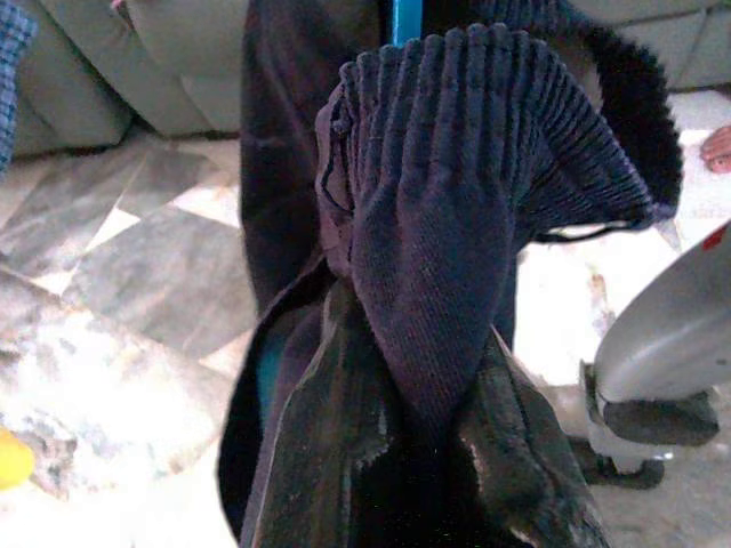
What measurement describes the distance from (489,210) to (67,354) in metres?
1.054

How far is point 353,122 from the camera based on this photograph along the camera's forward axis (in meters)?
0.086

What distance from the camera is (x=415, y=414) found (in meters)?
0.061

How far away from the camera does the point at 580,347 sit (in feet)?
2.500

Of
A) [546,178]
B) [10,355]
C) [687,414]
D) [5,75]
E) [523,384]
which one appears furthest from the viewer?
[10,355]

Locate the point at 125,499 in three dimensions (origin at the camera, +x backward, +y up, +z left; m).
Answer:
(-0.740, -0.365, 0.395)

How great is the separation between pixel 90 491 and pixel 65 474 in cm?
6.5

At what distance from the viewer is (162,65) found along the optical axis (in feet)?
3.138

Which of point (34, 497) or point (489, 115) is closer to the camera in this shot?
point (489, 115)

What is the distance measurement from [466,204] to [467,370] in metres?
0.024

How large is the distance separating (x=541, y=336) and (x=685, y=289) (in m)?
0.492

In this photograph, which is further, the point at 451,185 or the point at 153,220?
the point at 153,220

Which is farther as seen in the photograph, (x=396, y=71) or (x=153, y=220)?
(x=153, y=220)

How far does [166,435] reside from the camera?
2.585 feet

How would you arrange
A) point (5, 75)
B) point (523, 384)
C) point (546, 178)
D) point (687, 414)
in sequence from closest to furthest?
point (523, 384) → point (546, 178) → point (687, 414) → point (5, 75)

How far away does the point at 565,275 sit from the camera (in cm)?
84.2

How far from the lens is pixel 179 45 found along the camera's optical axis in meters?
0.907

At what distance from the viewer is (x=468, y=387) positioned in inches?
2.42

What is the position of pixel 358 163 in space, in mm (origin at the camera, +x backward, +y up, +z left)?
(-85, 21, 2)

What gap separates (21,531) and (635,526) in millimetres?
931

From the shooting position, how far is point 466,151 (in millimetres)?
72

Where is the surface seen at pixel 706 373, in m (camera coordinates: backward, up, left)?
(-0.329, -0.072, -0.244)

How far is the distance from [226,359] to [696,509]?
76.0 cm
